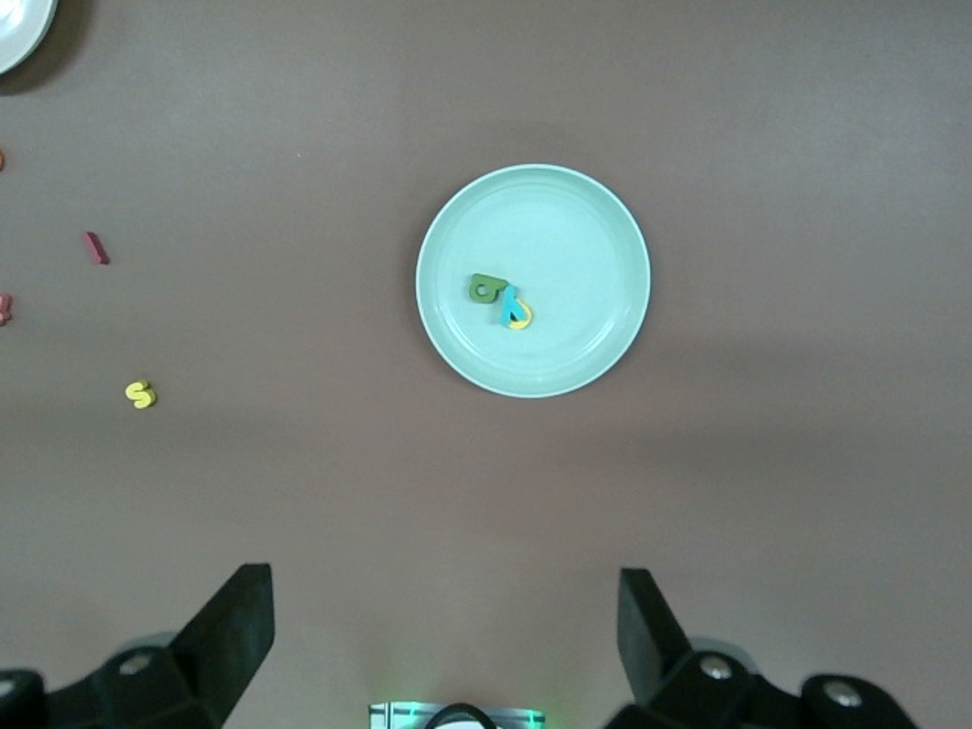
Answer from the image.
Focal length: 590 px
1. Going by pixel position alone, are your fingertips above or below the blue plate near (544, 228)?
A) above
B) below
B
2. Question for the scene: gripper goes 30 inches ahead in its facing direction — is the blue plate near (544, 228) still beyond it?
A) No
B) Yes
A
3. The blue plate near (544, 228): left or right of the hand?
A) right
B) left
A
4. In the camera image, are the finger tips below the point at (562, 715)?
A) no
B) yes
A
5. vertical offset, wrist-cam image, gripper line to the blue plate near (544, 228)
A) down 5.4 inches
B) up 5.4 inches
B
